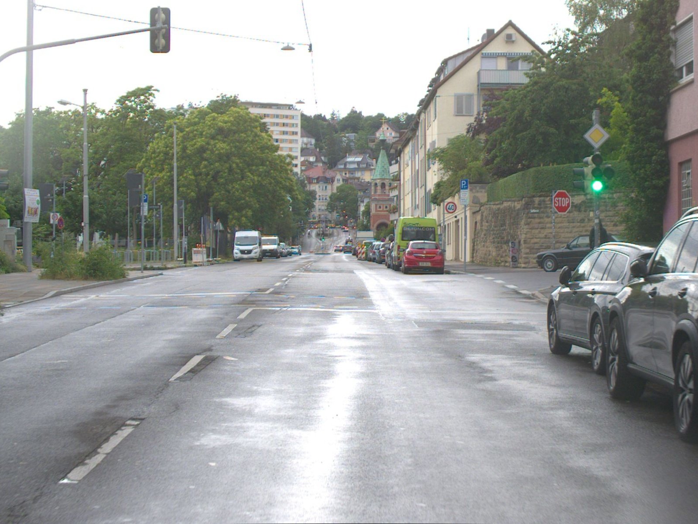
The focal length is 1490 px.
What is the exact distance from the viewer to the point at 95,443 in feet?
35.2

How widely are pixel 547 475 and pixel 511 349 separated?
10417 millimetres

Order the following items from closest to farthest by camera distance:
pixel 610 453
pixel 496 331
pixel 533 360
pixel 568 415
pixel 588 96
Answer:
pixel 610 453 < pixel 568 415 < pixel 533 360 < pixel 496 331 < pixel 588 96

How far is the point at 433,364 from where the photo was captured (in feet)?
56.2

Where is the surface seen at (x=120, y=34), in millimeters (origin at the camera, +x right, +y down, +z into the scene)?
(-4977, -4902, 32494)

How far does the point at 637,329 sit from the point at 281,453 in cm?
457

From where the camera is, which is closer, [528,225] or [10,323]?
[10,323]

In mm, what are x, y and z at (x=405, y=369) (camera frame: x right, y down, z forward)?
(625, 1188, 16647)

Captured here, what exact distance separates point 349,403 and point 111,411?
209 centimetres

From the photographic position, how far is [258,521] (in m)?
8.01

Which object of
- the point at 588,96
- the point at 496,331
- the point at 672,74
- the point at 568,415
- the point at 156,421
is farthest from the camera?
the point at 588,96

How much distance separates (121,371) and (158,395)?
7.51 feet

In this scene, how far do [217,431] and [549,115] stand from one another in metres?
52.9

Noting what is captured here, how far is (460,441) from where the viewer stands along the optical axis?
36.0 feet

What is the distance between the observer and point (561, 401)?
1413 centimetres

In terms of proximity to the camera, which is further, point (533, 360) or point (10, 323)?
point (10, 323)

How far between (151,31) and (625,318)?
2016 centimetres

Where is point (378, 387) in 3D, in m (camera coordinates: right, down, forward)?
(0.29, 1.21, 14.60)

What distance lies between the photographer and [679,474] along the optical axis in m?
9.67

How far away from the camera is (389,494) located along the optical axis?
8.80 meters

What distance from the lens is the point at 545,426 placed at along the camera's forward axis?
12097 mm

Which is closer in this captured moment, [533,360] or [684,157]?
[533,360]

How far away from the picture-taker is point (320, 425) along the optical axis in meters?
11.9
